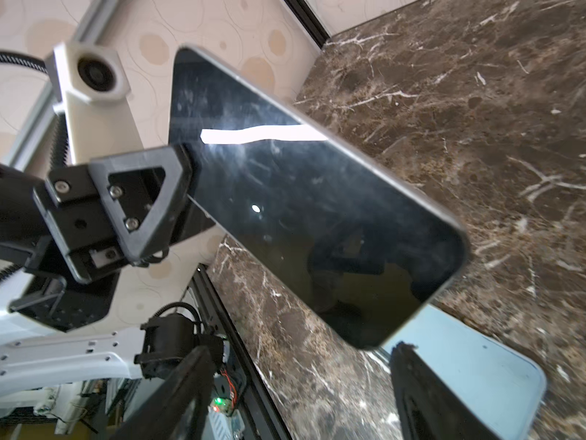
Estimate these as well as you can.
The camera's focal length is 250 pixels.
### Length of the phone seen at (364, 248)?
Roughly 14.3 centimetres.

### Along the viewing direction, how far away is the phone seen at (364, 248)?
Roughly 9.1 centimetres.

